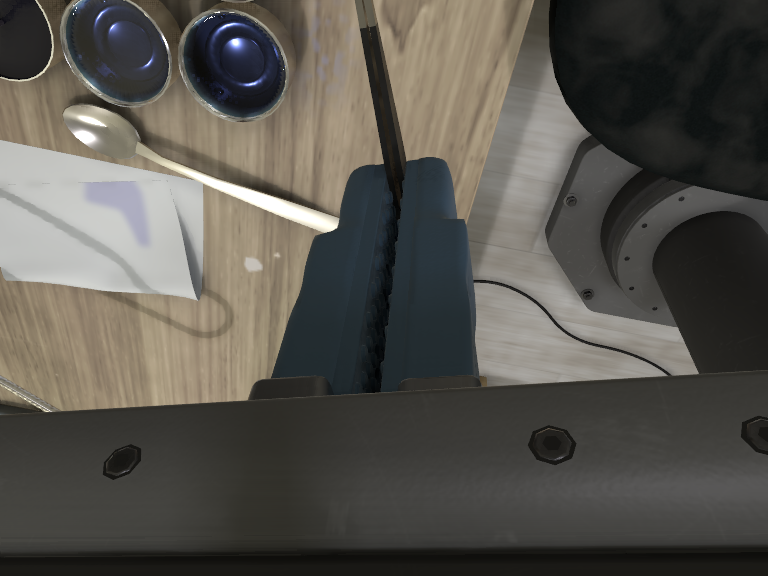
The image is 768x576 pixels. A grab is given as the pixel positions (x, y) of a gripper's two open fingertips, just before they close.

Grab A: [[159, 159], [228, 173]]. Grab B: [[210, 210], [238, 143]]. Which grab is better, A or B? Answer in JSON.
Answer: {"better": "B", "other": "too_narrow"}

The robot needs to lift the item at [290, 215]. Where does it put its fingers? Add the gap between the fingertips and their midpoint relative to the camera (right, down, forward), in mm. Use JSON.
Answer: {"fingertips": [[184, 192], [203, 137]], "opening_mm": 28, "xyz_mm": [-77, -49, 237]}

